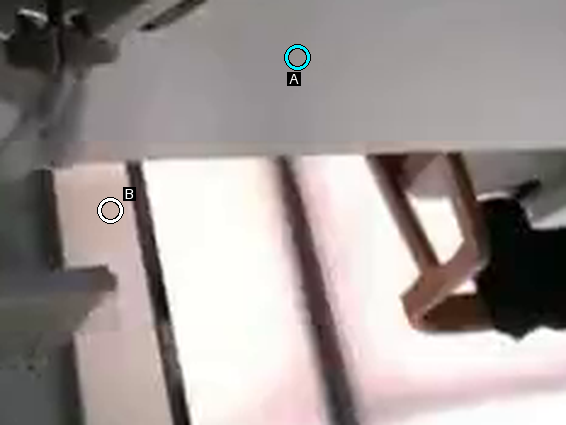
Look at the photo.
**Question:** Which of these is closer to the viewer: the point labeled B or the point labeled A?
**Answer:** the point labeled A

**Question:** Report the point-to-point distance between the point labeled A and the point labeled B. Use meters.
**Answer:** about 1.28 m

